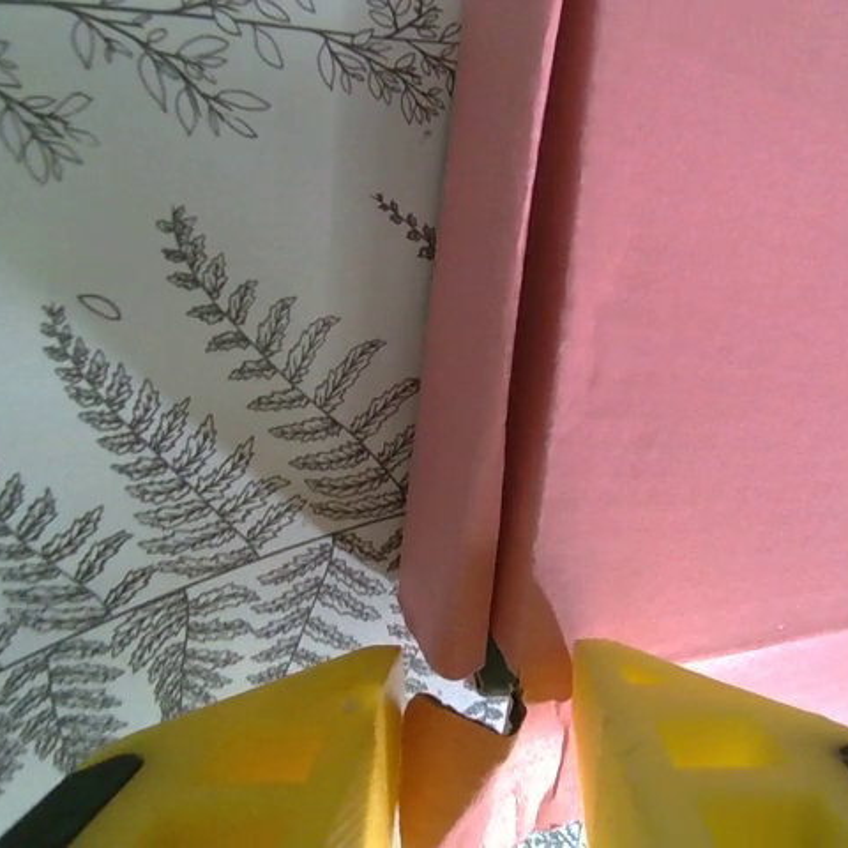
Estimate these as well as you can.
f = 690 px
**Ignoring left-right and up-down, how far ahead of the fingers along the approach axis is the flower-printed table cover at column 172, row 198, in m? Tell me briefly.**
Roughly 0.024 metres ahead of the tips.

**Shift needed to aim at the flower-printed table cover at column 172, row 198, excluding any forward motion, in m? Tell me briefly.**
The offset is 0.042 metres left and 0.059 metres up.

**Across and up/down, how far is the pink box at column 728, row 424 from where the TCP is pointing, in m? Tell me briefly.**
Shift it 0.042 metres right and 0.019 metres up.

